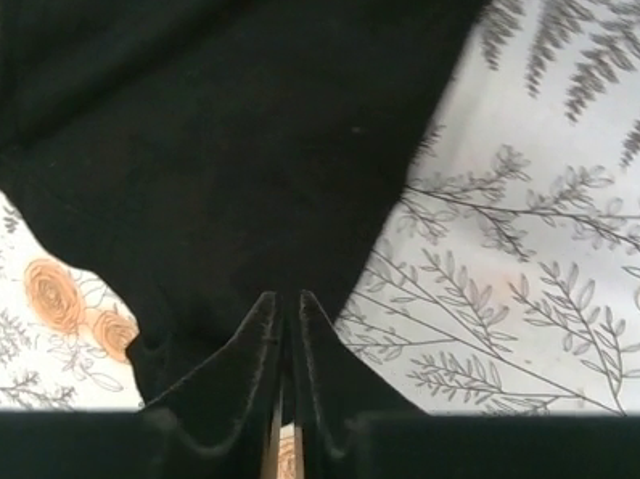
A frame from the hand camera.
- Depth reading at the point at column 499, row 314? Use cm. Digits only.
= 20.1
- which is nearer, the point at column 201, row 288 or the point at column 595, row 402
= point at column 595, row 402
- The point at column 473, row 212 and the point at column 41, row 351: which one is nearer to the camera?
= point at column 473, row 212
